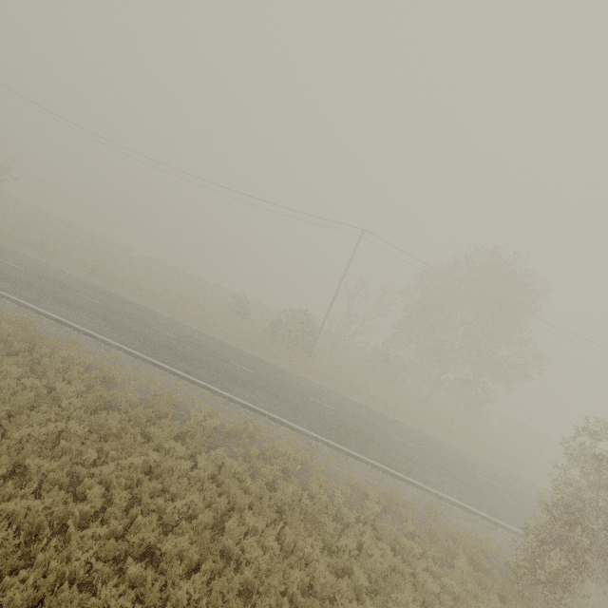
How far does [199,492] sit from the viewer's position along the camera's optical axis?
7.77 metres

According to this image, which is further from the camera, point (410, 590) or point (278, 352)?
point (278, 352)

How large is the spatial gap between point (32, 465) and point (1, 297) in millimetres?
11713

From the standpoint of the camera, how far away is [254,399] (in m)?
14.4

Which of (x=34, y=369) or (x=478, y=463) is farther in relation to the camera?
(x=478, y=463)

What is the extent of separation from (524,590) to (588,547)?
3092 mm

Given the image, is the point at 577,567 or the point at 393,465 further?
the point at 393,465

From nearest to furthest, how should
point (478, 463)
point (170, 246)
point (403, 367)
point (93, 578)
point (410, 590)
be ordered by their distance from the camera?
point (93, 578), point (410, 590), point (478, 463), point (403, 367), point (170, 246)

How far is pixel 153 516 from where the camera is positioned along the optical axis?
6863 mm

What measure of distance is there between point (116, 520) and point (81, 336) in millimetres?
9657

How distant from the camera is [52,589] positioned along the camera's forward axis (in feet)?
17.2

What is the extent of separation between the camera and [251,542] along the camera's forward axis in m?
7.22

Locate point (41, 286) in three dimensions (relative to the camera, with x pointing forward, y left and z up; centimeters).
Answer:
(1675, 1447, 97)

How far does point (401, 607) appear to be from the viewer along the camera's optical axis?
6.96 metres

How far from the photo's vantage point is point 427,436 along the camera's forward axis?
19406 mm

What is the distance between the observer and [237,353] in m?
19.6

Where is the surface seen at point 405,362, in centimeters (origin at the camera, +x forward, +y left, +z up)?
(2838, -944, -545)

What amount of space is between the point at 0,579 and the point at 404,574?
9027 millimetres

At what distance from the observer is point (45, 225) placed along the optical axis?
34562mm

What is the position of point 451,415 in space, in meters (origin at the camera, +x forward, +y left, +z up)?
(27.42, -13.33, -10.07)

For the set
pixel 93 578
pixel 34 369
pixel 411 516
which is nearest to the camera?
pixel 93 578

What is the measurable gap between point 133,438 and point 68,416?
2004 millimetres
